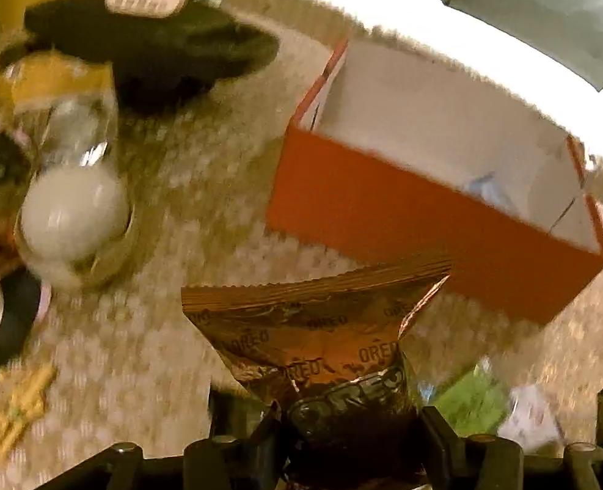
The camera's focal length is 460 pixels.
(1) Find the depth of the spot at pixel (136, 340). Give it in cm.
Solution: 30.8
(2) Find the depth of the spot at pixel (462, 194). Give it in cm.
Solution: 31.3
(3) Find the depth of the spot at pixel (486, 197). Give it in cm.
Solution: 46.7
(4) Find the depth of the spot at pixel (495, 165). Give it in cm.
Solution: 51.0
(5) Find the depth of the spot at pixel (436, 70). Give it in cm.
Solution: 46.6
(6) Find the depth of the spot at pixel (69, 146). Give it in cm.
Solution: 33.4
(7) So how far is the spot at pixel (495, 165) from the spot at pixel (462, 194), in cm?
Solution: 23.7
